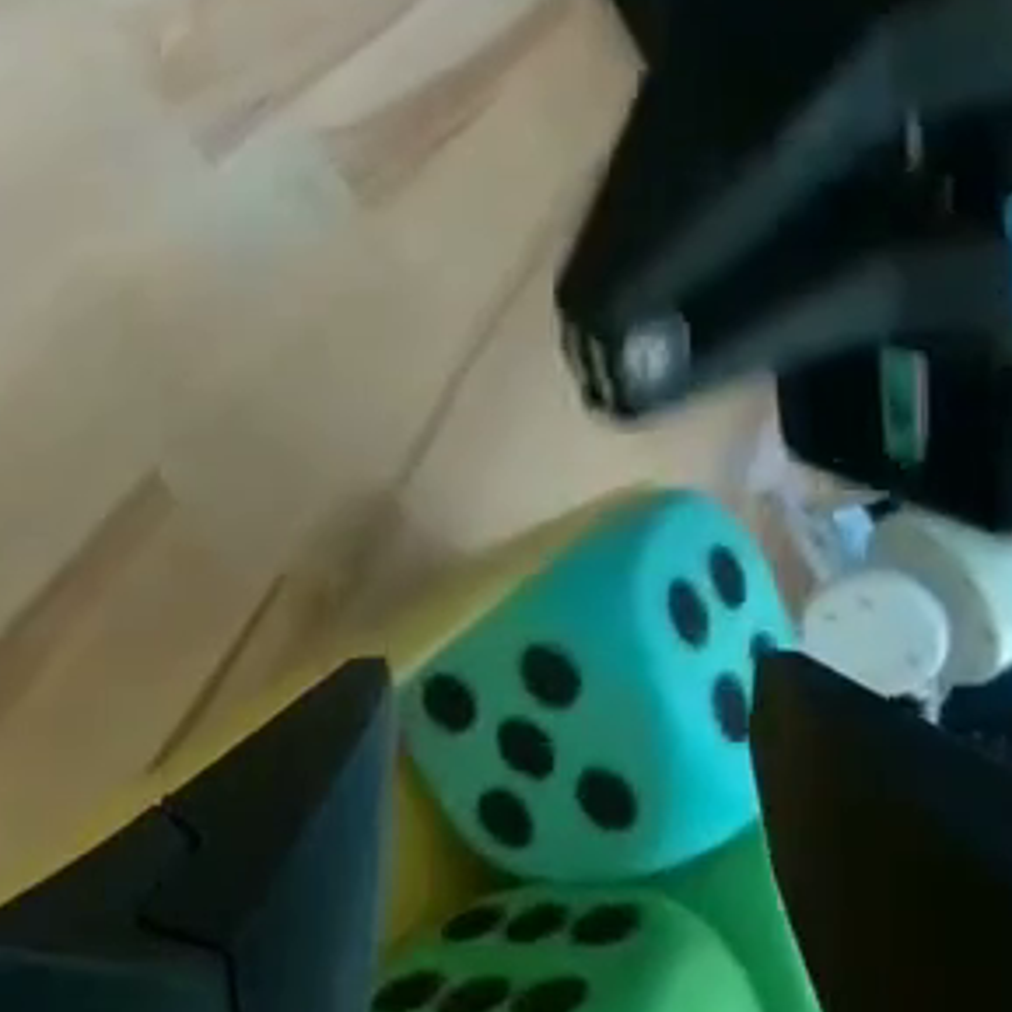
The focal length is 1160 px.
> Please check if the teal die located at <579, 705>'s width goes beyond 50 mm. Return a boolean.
true
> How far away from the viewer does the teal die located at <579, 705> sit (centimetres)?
27.0 cm
